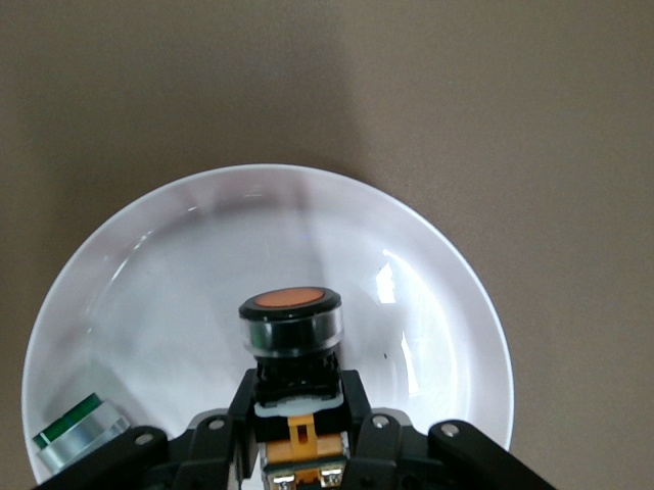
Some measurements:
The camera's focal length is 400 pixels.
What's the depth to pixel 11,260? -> Maybe 160 millimeters.
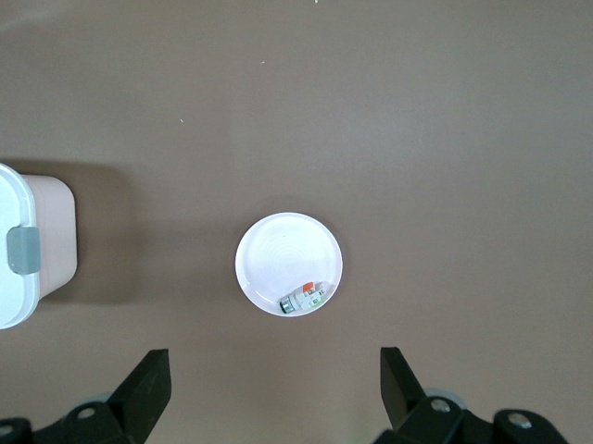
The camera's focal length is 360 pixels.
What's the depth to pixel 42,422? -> Maybe 692 millimeters.
